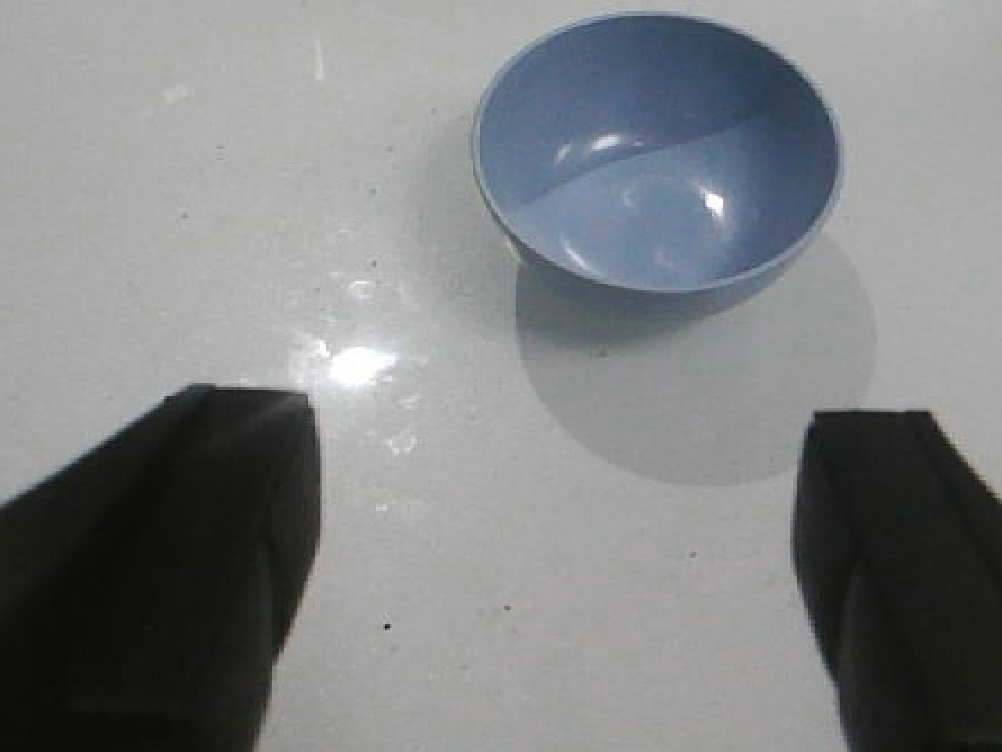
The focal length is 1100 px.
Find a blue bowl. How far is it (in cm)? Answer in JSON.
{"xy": [658, 158], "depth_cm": 45.8}
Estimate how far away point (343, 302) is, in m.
0.422
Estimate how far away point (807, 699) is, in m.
0.337
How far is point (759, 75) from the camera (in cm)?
43.5
